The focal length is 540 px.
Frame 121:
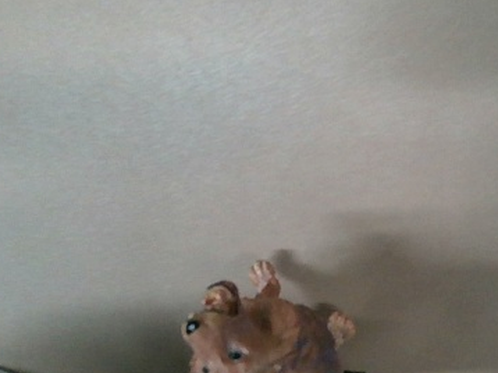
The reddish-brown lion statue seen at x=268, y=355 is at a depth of one hundred sixteen millimetres.
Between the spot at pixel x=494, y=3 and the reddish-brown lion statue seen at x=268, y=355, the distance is one hundred thirteen millimetres.
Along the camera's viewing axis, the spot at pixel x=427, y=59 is one hundred fifty-five millimetres out.
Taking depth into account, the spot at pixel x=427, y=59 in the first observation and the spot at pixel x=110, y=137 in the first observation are one hundred nine millimetres apart.
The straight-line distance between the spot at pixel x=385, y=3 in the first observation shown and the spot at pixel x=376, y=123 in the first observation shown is thirty-five millimetres.
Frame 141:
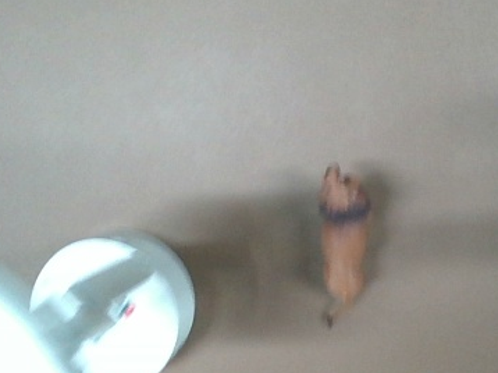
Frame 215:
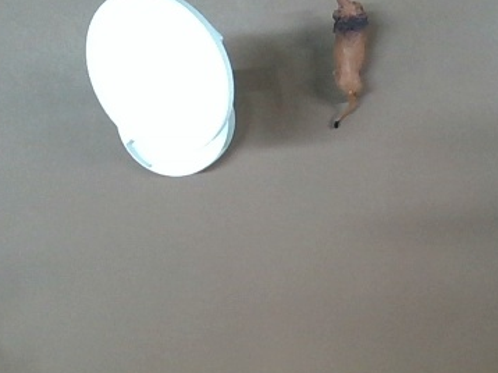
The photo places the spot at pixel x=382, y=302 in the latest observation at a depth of six hundred ten millimetres.
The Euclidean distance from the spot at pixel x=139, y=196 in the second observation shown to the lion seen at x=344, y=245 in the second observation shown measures one hundred seventy-two millimetres.
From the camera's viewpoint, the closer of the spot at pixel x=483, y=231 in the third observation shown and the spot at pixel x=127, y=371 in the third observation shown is the spot at pixel x=483, y=231 in the third observation shown.
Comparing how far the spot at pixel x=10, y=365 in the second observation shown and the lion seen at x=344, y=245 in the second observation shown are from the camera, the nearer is the spot at pixel x=10, y=365 in the second observation shown.
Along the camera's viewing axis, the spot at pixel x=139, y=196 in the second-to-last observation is four hundred thirty-two millimetres out.
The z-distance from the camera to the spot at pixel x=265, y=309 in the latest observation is six hundred thirty-three millimetres.
